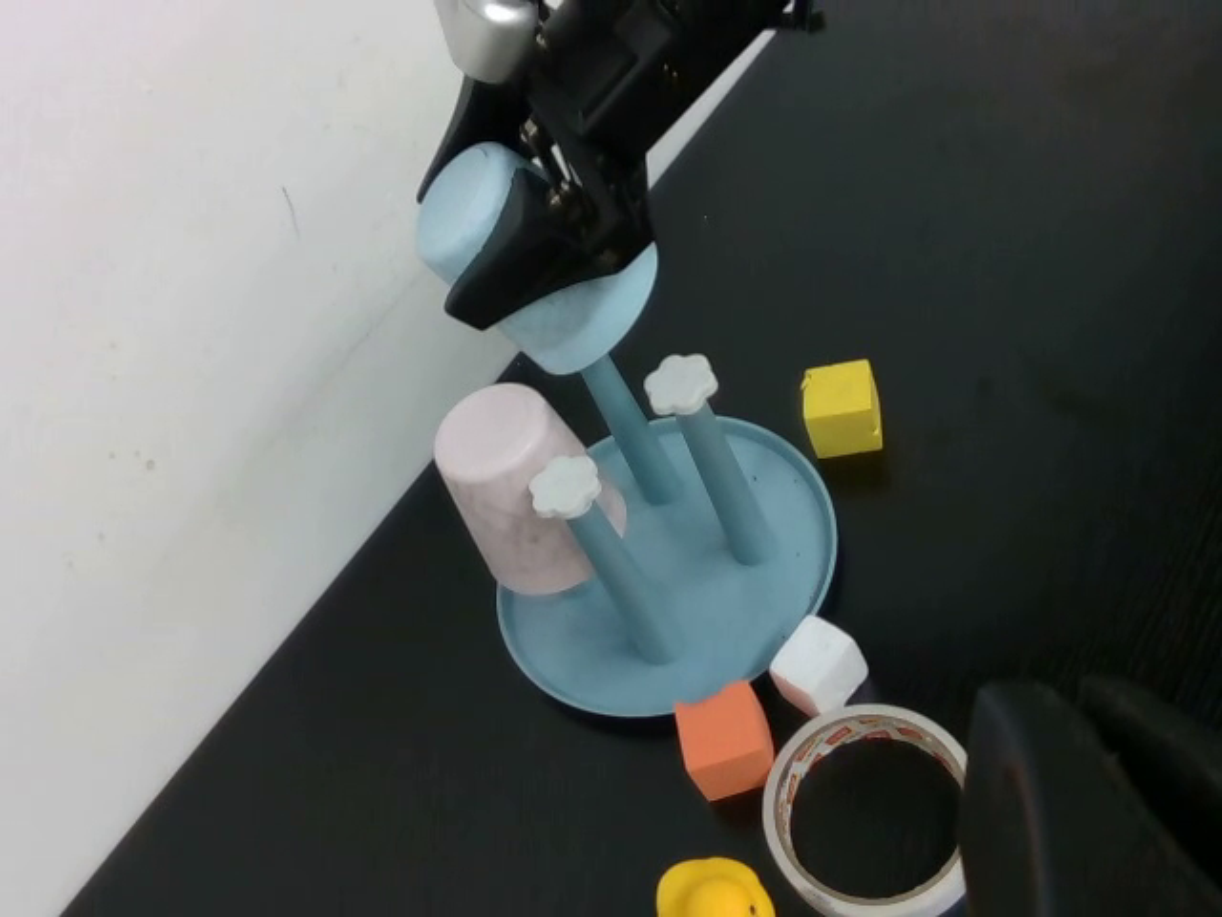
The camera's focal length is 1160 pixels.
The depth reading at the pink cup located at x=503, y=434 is 21 in.
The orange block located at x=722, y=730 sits 21 in from the camera.
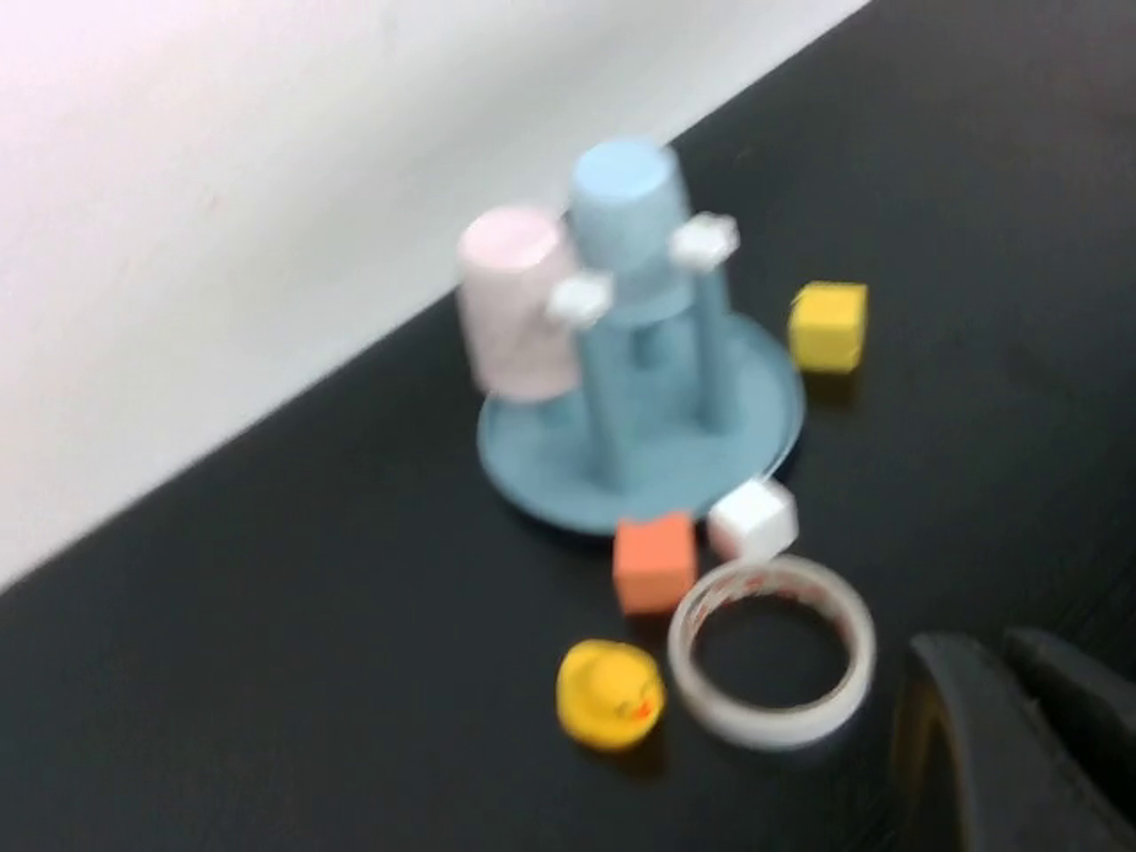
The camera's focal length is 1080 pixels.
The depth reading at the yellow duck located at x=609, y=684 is 19 in.
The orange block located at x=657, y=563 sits 21 in from the camera.
